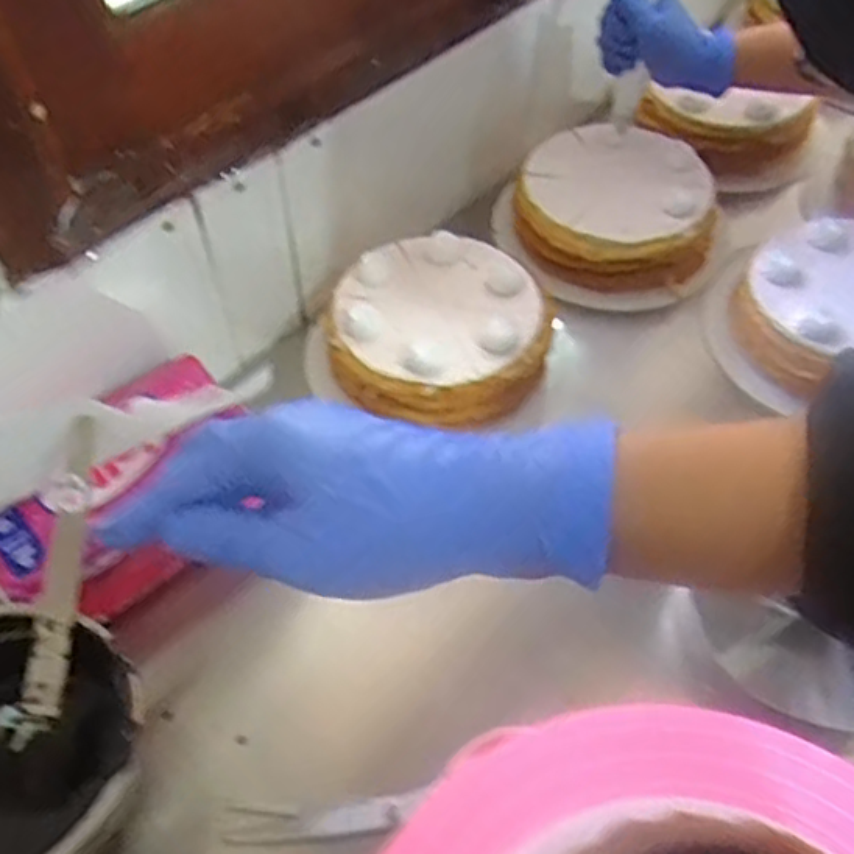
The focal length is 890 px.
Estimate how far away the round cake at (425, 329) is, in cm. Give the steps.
Endpoints: (325, 329), (553, 329)
Physical size ≈ 17.8 cm
Apparent size = 553 − 325 = 228 px
Depth = focal length × physical size ÷ apparent size = 890 × 17.8 ÷ 228 = 69.5 cm
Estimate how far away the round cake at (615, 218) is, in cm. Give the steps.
Endpoints: (511, 210), (719, 210)
Physical size ≈ 18.6 cm
Apparent size = 719 − 511 = 208 px
Depth = focal length × physical size ÷ apparent size = 890 × 18.6 ÷ 208 = 79.6 cm
